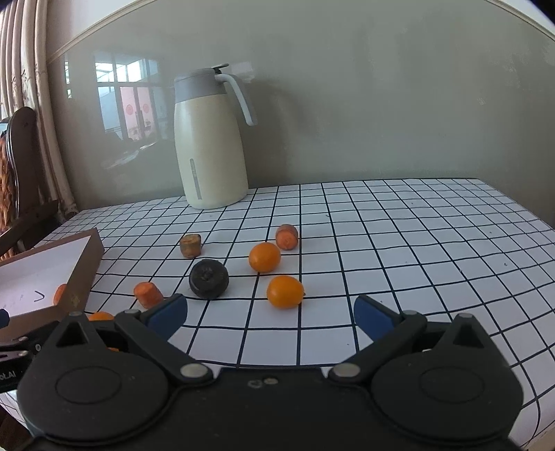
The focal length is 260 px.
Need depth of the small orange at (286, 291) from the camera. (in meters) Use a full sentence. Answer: In this image, the depth of the small orange at (286, 291) is roughly 0.226 m.
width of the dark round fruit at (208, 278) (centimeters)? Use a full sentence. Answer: From the image, the width of the dark round fruit at (208, 278) is estimated at 4.2 cm.
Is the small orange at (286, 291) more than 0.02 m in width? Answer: Yes
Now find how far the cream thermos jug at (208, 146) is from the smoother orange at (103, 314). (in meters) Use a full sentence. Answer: The estimated distance from the cream thermos jug at (208, 146) to the smoother orange at (103, 314) is 0.341 m.
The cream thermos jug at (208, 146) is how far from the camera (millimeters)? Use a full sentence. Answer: The z-distance from the camera to the cream thermos jug at (208, 146) is 436 mm.
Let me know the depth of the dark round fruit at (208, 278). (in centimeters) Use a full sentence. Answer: In this image, the depth of the dark round fruit at (208, 278) is roughly 25.5 cm.
